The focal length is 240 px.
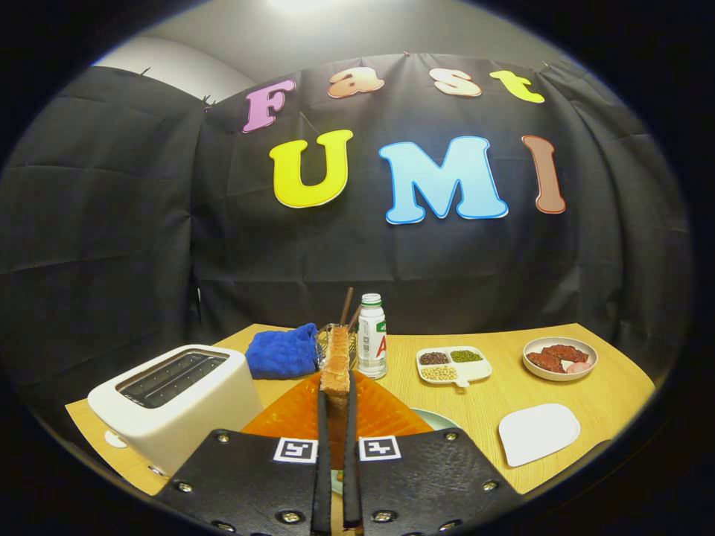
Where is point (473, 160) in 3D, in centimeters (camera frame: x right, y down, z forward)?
(34.8, -36.2, 57.7)

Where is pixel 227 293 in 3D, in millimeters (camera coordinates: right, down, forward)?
(-503, 114, 831)

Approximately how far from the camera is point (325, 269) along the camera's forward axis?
29.12 inches

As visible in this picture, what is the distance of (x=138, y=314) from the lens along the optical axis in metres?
0.580

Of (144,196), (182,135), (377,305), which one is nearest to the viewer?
(377,305)

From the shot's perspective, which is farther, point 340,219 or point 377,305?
point 340,219

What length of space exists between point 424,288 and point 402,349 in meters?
0.206

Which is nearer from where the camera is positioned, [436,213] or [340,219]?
[436,213]

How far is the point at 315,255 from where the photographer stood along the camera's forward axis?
0.744m

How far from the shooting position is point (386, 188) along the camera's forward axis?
2.209ft

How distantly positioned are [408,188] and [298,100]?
64.2 cm

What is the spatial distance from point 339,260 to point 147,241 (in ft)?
2.398

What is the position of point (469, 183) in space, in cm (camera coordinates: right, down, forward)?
(32.4, -27.5, 59.1)

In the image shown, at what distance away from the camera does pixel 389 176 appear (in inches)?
26.25

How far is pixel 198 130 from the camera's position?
746mm

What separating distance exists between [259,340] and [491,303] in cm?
64.3

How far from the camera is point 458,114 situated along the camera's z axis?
570 mm

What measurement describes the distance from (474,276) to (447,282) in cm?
8.5

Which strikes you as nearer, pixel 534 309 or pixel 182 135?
pixel 534 309

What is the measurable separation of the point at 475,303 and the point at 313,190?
0.635 m

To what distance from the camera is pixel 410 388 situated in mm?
404

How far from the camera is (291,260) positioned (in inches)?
30.05

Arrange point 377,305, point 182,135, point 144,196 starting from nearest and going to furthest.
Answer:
point 377,305 < point 144,196 < point 182,135
